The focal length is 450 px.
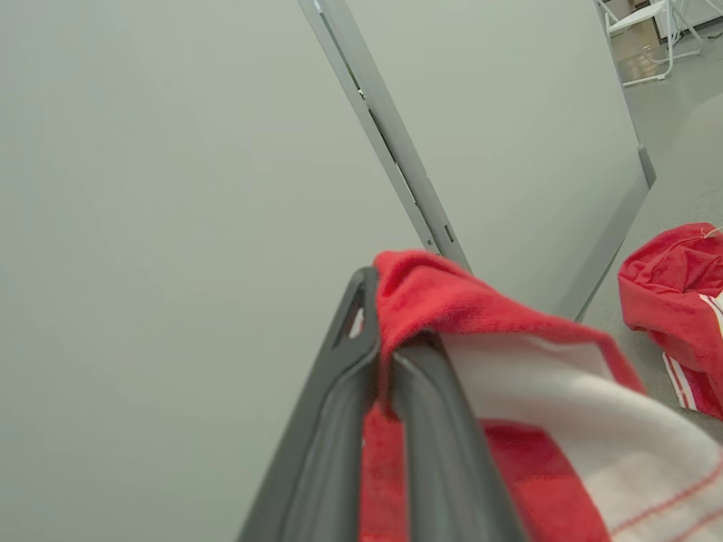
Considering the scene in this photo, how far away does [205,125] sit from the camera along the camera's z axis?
0.517 meters

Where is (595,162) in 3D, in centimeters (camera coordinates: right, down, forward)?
(65.1, -30.2, 119.8)

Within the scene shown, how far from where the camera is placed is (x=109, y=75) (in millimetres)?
448

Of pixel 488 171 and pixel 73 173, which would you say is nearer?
pixel 73 173

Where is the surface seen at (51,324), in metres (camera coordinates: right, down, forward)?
(-0.294, 0.051, 0.418)

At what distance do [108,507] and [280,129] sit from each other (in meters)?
0.476

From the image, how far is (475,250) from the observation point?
0.861 meters

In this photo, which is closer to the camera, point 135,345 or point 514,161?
point 135,345

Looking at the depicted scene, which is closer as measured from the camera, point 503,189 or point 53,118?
point 53,118

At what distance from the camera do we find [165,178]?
0.487 m

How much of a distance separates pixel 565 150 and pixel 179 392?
1.038 metres

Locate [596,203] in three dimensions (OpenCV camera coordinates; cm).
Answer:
(65.1, -18.8, 119.8)

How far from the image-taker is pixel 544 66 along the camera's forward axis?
1.041 meters

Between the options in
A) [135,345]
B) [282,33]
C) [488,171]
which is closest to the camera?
[135,345]

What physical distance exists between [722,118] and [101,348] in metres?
1.219

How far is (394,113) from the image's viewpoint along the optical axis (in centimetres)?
72.6

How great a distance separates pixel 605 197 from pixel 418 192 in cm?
75.9

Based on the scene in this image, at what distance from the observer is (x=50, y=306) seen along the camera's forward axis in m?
0.418

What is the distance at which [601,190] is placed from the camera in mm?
1223

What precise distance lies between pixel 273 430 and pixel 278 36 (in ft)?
1.712

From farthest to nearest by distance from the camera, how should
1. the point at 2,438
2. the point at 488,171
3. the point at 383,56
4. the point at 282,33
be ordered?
the point at 488,171 → the point at 383,56 → the point at 282,33 → the point at 2,438

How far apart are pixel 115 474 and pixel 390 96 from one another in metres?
0.637

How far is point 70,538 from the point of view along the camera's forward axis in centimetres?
42.7
